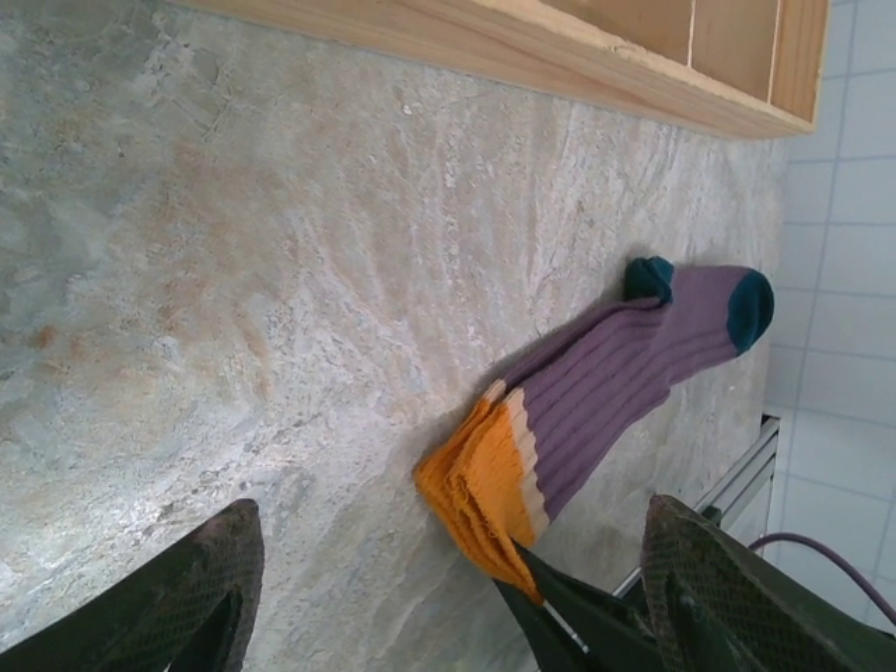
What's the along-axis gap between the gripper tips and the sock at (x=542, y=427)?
13.7 centimeters.

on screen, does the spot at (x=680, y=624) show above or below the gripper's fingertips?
Below.

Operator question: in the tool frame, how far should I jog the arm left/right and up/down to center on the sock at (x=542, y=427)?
4.2 centimeters to the right, 8.0 centimeters down.

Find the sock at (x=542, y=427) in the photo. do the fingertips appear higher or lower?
Lower.

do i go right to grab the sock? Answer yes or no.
Yes.

